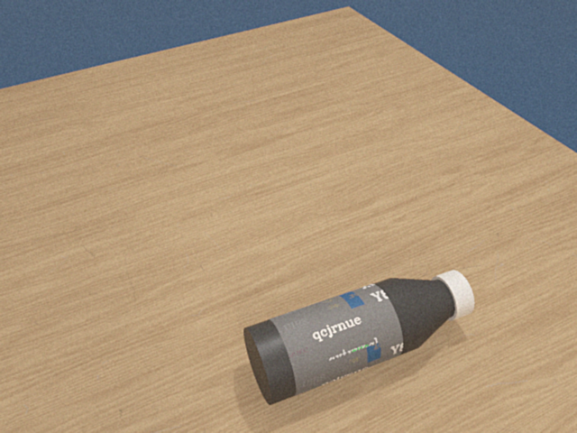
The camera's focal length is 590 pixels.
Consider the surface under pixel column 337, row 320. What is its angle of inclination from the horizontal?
~12°

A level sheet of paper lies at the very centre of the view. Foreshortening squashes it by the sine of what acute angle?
~42°

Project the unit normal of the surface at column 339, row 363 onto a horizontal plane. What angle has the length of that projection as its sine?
~73°

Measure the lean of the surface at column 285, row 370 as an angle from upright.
~38°

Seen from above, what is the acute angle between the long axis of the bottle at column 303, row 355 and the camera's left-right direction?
~23°

